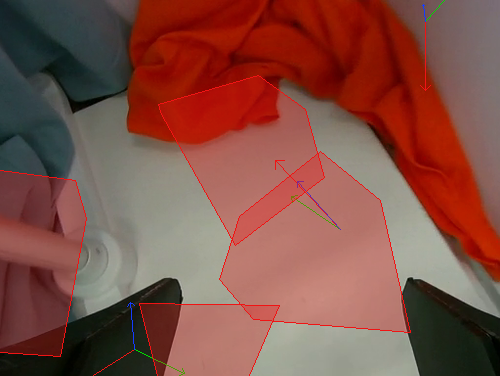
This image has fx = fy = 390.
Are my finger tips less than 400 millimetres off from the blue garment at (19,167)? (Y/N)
Y
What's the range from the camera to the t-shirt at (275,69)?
342 millimetres
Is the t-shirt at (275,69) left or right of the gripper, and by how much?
Left: 15 millimetres
